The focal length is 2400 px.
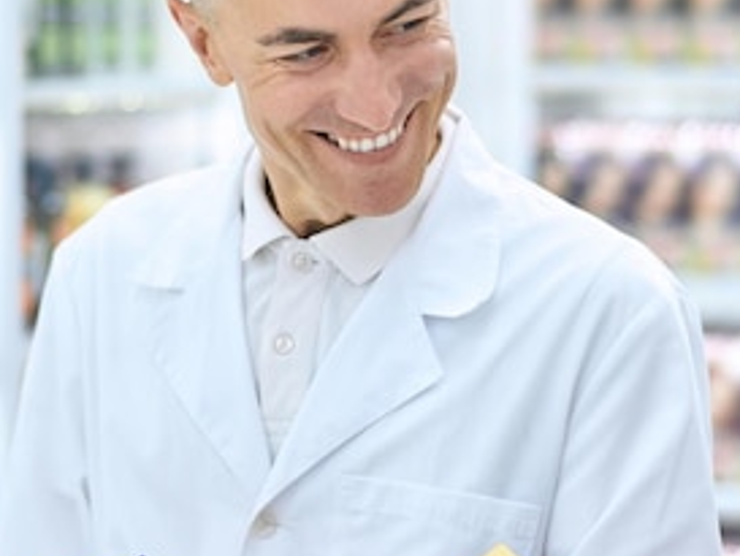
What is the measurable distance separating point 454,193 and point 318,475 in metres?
0.28

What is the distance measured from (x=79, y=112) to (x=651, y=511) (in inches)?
114

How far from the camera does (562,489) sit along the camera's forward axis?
6.36ft

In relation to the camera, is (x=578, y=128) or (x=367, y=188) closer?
(x=367, y=188)

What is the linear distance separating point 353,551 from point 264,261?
0.31 metres

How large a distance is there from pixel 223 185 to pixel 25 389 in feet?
0.86

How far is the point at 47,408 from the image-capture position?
7.09 feet

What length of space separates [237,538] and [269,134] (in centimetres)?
34

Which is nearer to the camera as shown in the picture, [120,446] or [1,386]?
[120,446]

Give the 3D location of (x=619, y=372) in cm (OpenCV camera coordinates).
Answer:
(20, 8, 193)

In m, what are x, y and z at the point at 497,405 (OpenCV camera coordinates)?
(0.10, 0.10, 1.96)

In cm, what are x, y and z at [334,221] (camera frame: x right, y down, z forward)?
(-3, -5, 208)

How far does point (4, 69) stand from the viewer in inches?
158

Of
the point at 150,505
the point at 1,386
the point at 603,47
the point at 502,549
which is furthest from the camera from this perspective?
the point at 603,47

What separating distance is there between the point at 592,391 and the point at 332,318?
10.1 inches

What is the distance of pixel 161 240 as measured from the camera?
2.17m

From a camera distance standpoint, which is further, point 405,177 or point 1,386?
point 1,386

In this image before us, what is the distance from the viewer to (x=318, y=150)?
198 cm

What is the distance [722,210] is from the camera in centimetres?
553

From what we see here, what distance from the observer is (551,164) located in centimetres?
564

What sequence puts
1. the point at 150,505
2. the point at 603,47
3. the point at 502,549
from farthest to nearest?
the point at 603,47 > the point at 150,505 > the point at 502,549

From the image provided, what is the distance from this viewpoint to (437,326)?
2.02m

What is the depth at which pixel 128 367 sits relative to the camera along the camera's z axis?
2115 millimetres
